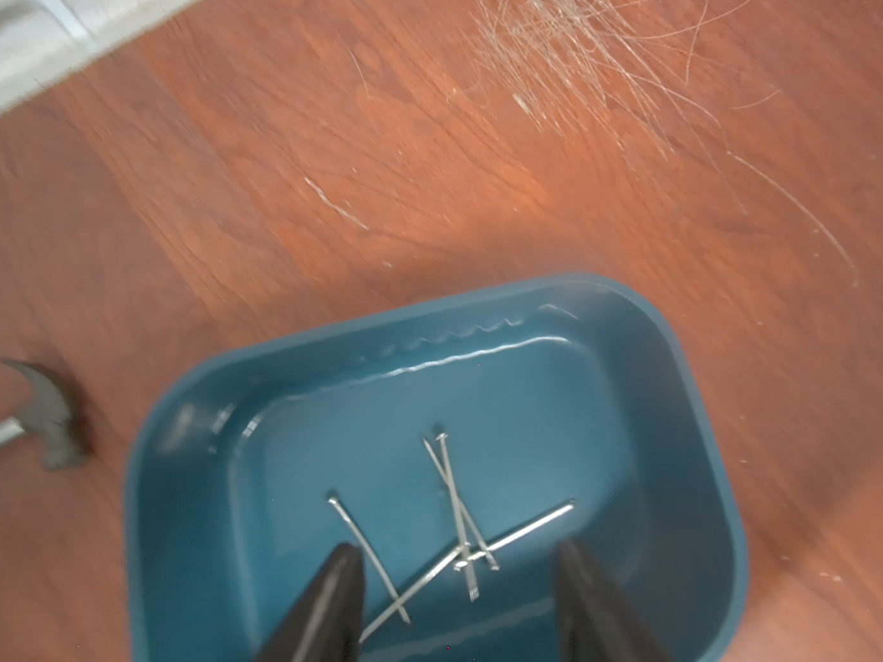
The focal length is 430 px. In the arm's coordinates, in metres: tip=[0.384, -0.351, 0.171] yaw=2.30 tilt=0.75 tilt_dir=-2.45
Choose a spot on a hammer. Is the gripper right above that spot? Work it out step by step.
Hammer: at (46, 422)
Where the gripper would land: (454, 483)
Offset right in the picture ≈ -0.219 m
Offset up in the picture ≈ 0.032 m
Picture right, in the arm's axes = (cos(yaw), sin(yaw)) = (cos(2.30), sin(2.30)) = (-0.666, 0.746)
Picture up, in the arm's axes = (-sin(yaw), cos(yaw)) = (-0.746, -0.666)
Move = offset right × picture right + offset up × picture up = -0.219 × (-0.666, 0.746) + 0.032 × (-0.746, -0.666) = (0.122, -0.185) m
Goal = tip + move = (0.384, -0.351) + (0.122, -0.185) = (0.506, -0.536) m
Distance to move = √(0.122² + (-0.185)²) = 0.222 m
Lined up (within 0.02 m)? 0.222 ≥ 0.02, so no
